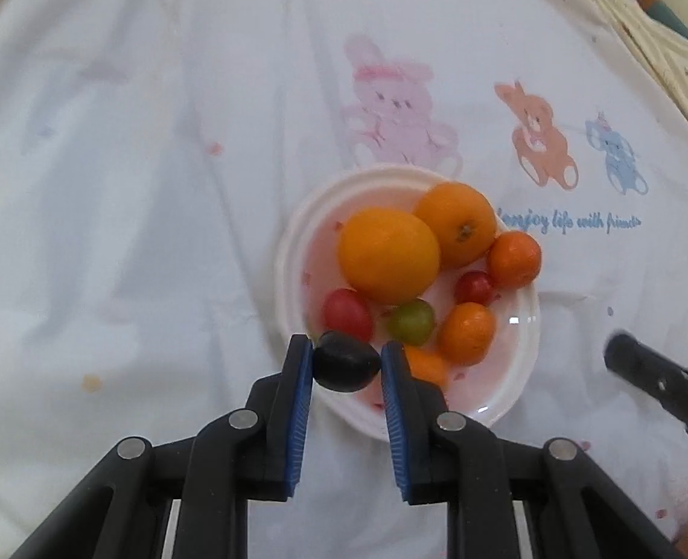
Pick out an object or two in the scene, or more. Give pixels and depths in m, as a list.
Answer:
- dark grape (346, 369): 0.119 m
- plate (290, 256): 0.221 m
- white printed cloth (132, 171): 0.203 m

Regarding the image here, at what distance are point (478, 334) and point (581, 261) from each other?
17.7 cm

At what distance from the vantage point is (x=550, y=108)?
14.44 inches

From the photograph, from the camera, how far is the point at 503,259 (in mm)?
243

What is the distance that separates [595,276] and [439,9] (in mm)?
362

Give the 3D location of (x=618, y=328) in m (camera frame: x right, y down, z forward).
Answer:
(0.279, 0.055, 0.300)

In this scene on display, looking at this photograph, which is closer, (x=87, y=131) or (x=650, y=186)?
(x=87, y=131)

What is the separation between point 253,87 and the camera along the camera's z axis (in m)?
0.256

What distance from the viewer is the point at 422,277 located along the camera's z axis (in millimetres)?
218

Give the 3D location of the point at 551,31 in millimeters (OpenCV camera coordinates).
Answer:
(350, -408, 446)

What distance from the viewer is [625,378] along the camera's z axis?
5.76 inches

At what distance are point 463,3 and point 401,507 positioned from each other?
56.8cm

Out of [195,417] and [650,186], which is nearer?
[195,417]

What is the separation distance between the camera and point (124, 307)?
0.586 ft

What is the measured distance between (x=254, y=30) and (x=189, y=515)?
343 millimetres

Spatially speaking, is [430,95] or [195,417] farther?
[430,95]

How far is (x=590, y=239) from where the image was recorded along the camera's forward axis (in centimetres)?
32.4

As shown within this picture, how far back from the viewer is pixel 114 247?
0.186 metres
